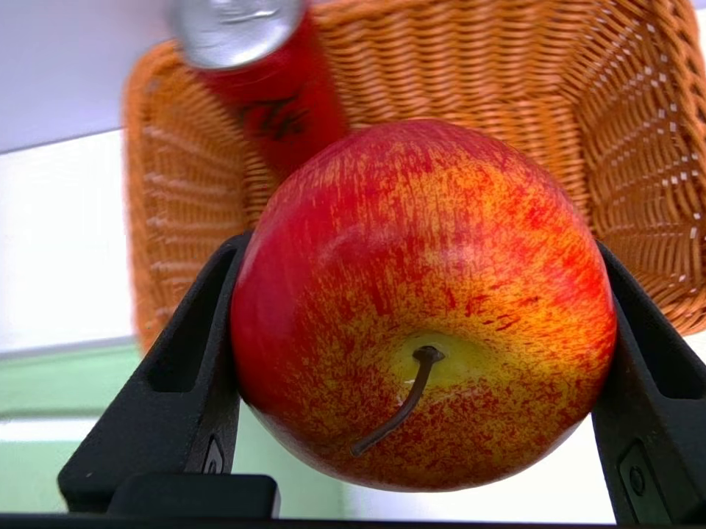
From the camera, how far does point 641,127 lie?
0.795ft

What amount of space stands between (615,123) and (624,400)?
232 mm

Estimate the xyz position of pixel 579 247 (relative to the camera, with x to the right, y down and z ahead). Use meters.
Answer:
(0.039, -0.003, 0.080)

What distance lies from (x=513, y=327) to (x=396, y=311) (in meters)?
0.019

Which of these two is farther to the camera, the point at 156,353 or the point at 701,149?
the point at 701,149

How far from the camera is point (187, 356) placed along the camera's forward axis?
0.089 metres

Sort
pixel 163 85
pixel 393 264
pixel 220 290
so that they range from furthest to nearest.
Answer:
1. pixel 163 85
2. pixel 220 290
3. pixel 393 264

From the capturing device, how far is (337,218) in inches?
2.98

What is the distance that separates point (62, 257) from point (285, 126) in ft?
0.828

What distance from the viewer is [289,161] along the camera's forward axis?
0.809ft

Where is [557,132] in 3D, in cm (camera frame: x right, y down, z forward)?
(12.9, -8.3, 29.6)

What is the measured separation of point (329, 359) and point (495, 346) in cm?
2.7

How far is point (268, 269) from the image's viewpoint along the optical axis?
0.081m

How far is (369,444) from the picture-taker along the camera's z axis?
84mm

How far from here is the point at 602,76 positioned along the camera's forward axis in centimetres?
26.5

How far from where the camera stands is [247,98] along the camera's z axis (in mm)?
195

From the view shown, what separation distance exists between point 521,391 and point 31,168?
1.407ft

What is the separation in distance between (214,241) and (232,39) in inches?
6.16

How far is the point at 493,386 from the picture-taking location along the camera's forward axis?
80mm

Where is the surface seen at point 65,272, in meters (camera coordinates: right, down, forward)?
(-0.219, 0.007, 0.366)

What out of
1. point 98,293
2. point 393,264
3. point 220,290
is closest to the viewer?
point 393,264

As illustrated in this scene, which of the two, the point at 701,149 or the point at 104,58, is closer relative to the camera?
the point at 701,149

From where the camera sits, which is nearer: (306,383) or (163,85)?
(306,383)
